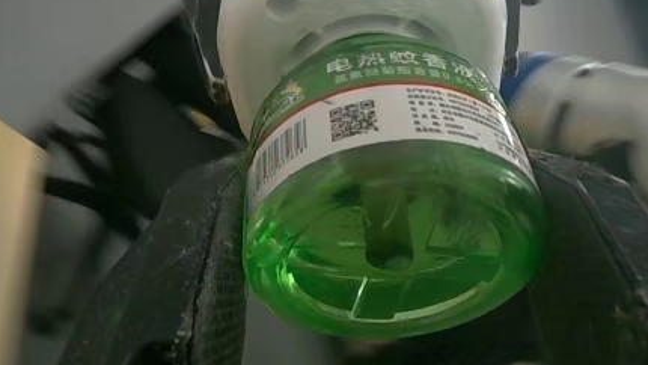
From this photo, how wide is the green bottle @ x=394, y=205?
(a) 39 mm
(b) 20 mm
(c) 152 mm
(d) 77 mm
a
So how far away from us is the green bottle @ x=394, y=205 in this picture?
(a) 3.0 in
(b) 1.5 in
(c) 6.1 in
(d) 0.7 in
a
